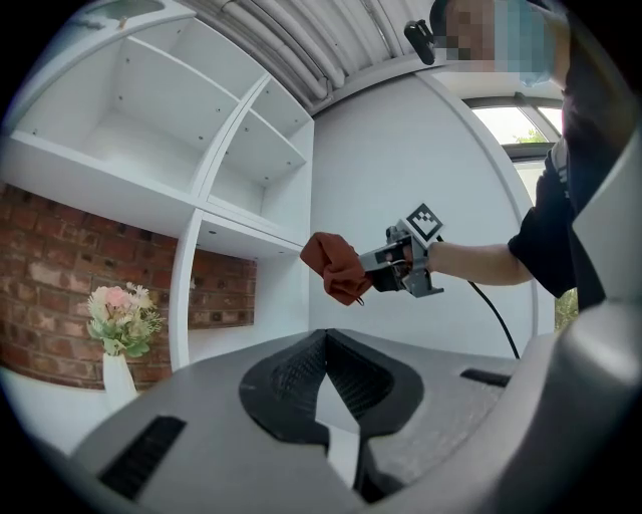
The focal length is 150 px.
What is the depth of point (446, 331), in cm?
43.1
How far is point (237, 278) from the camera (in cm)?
54.3
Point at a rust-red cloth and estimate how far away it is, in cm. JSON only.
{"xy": [334, 266], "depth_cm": 24.0}
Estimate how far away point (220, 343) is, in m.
0.342
